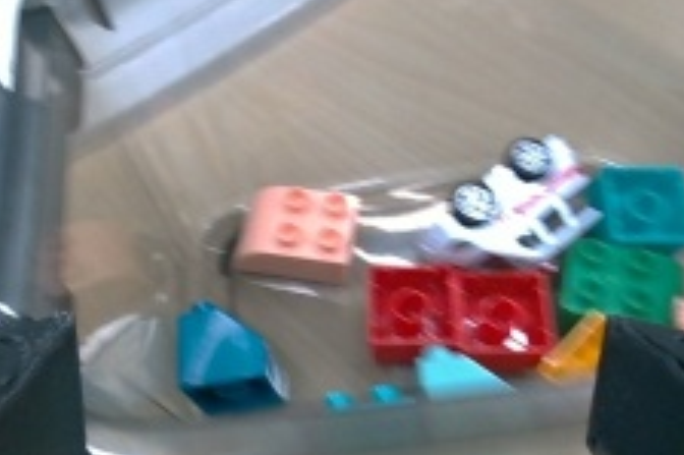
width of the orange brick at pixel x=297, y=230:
5cm.
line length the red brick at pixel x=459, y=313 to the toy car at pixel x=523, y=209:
4cm.
